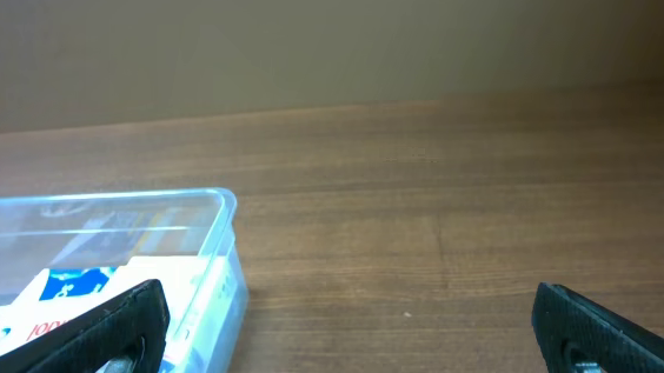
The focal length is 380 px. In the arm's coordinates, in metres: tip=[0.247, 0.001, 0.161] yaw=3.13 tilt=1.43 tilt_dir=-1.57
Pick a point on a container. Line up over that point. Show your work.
Container: at (79, 245)
Spot straight below the gripper: below the picture
Offset right in the picture: about -0.242 m
Offset up in the picture: about 0.161 m
Picture right, in the arm's axes = (cos(yaw), sin(yaw)) = (cos(3.13), sin(3.13)) = (-1.000, 0.012)
Picture up, in the arm's axes = (-sin(yaw), cos(yaw)) = (-0.012, -1.000)
Move = offset right * picture right + offset up * picture up = -0.242 * (-1.000, 0.012) + 0.161 * (-0.012, -1.000) = (0.240, -0.164) m
New position = tip + move = (0.247, 0.001) + (0.240, -0.164) = (0.487, -0.163) m
Length of the move = sqrt(0.240^2 + (-0.164)^2) = 0.291 m
Already lined up (within 0.02 m)? 0.291 >= 0.02, so no
